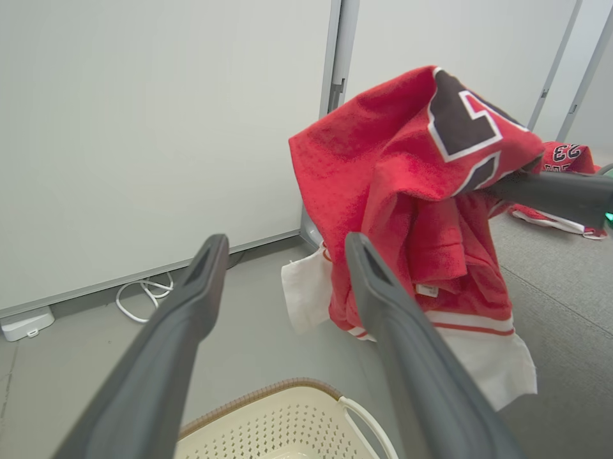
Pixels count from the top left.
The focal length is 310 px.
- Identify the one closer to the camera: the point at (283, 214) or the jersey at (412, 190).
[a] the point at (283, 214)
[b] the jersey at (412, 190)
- [b] the jersey at (412, 190)
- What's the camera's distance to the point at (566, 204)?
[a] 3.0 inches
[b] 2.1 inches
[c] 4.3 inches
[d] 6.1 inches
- [d] 6.1 inches
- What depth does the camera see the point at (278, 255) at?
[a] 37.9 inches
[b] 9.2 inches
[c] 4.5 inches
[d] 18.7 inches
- [a] 37.9 inches
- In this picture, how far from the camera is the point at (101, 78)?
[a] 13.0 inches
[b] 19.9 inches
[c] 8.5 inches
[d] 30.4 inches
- [b] 19.9 inches
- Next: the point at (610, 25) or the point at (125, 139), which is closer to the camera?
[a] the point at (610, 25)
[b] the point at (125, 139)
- [b] the point at (125, 139)
